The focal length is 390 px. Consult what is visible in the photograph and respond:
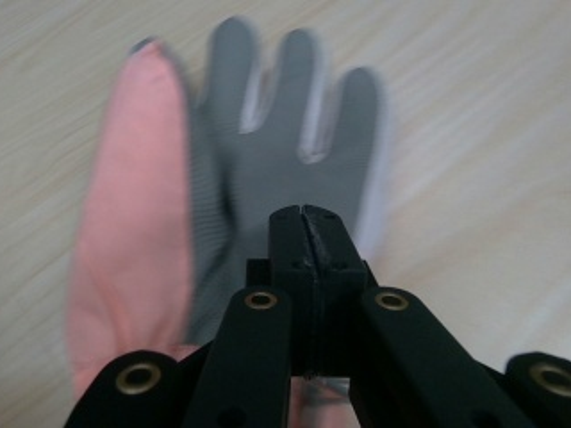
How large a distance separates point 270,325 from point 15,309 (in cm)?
14.3

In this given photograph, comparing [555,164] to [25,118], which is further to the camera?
[25,118]

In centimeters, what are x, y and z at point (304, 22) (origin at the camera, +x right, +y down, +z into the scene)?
(1.0, -10.5, 21.2)

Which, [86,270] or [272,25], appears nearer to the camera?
[86,270]

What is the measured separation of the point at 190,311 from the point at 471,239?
0.114 metres

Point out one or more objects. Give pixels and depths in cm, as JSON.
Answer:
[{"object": "grey palm", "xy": [282, 170], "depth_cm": 13.9}]

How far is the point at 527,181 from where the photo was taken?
16.4 cm

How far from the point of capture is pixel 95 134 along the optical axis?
18.9cm

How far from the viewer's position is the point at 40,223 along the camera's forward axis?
0.170 metres

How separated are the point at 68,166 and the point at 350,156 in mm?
134

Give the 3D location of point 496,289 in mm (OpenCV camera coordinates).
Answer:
(78, 28, 146)

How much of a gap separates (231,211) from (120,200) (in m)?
0.035

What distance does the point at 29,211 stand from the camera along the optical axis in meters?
0.174

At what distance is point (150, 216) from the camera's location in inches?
4.51

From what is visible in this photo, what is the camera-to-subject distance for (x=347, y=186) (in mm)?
140

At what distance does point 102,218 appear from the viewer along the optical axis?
113mm

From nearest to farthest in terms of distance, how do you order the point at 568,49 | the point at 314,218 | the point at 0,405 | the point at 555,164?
the point at 314,218 → the point at 0,405 → the point at 555,164 → the point at 568,49

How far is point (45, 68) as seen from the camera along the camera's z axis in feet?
0.691
